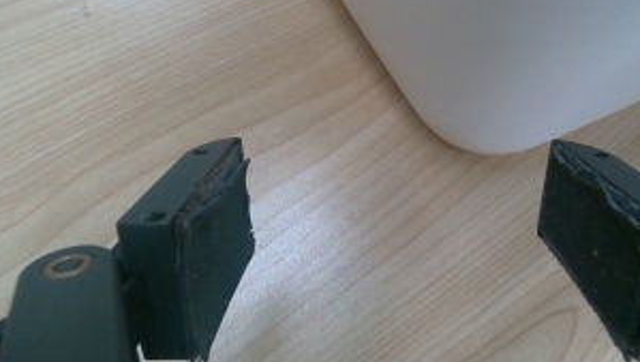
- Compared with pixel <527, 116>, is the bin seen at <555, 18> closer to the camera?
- Yes.
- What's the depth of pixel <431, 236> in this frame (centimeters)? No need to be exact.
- 17 centimeters.
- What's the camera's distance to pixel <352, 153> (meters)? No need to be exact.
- 0.18 meters.
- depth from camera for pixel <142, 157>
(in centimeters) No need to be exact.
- 17 centimeters.
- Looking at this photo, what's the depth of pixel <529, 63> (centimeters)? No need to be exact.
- 13 centimeters.
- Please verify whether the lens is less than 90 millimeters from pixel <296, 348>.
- No.
